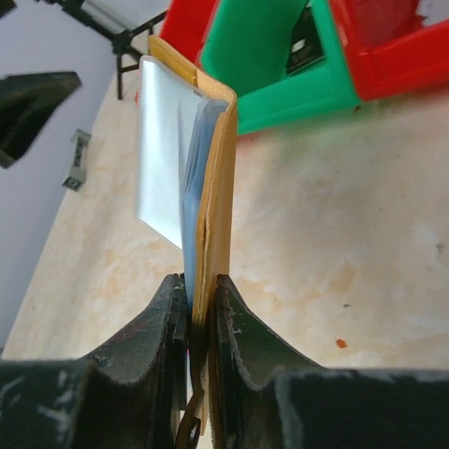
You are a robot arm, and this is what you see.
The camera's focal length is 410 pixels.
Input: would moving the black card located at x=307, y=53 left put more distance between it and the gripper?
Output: no
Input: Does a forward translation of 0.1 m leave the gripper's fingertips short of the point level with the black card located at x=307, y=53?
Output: yes
